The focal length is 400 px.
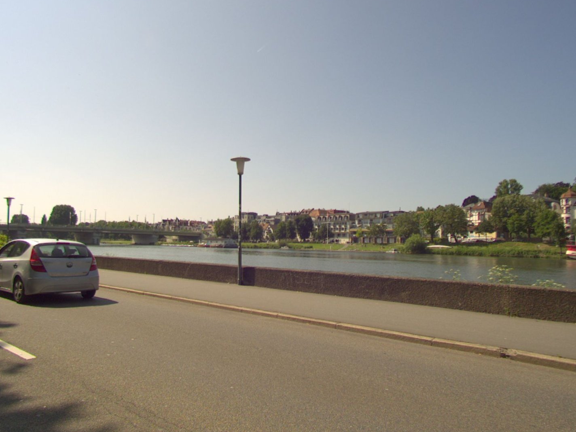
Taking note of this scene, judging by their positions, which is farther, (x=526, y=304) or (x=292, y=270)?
(x=292, y=270)

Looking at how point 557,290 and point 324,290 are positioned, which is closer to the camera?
point 557,290

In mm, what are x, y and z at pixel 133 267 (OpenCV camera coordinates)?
(-6424, 2083, 16312)

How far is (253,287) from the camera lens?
12287 millimetres

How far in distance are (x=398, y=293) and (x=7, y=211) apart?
86.1ft

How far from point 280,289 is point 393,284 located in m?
3.36

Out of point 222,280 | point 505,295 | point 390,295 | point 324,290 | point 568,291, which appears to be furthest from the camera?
point 222,280

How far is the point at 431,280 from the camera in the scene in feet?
30.3

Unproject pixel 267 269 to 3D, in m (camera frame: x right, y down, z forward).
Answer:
(-0.64, 1.56, 12.16)

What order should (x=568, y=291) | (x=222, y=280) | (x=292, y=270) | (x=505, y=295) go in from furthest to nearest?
(x=222, y=280) > (x=292, y=270) > (x=505, y=295) > (x=568, y=291)

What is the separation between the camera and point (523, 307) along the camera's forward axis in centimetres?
818

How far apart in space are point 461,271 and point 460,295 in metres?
1.39

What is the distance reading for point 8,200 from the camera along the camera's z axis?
82.8 ft

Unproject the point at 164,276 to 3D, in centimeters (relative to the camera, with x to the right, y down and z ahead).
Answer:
(-473, 222, 1506)

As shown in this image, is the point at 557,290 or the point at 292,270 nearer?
the point at 557,290

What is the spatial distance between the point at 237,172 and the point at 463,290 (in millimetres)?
7211

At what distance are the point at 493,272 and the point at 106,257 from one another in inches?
356

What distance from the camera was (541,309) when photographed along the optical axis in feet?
26.3

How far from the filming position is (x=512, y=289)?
27.2ft

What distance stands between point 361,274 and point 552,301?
407 cm

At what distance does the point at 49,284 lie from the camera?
773 cm

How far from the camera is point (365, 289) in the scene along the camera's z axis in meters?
10.1

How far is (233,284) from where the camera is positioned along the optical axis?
12.8m
